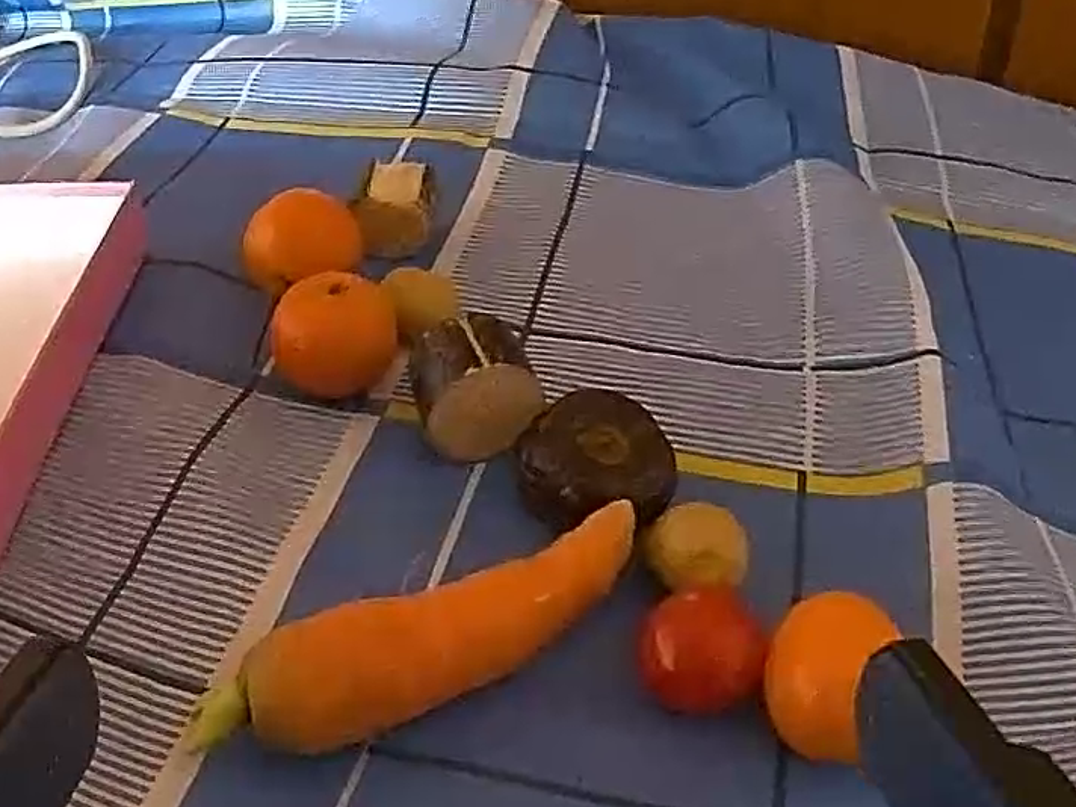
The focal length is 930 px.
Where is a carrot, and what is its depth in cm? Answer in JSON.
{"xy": [331, 682], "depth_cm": 18.7}
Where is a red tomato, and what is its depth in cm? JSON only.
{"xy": [701, 647], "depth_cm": 19.6}
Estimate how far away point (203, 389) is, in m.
0.29
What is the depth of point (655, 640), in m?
0.20
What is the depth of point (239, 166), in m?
0.39
